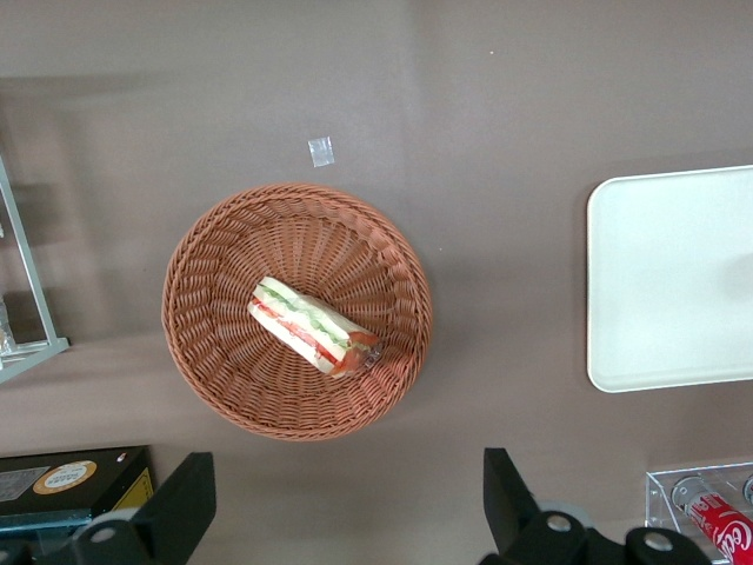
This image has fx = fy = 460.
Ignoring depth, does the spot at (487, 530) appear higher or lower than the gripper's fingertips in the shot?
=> lower
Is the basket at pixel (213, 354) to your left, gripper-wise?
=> yes
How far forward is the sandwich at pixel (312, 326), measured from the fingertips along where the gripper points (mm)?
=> 294 mm
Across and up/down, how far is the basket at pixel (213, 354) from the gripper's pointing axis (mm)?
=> left by 184 mm, then down by 88 mm
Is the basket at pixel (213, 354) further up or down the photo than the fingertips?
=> up
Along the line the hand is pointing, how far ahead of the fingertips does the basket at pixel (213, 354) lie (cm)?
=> 37 cm
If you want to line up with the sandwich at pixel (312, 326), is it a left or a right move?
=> left
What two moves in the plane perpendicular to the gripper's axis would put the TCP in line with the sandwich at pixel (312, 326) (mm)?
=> left by 54 mm, then down by 34 mm
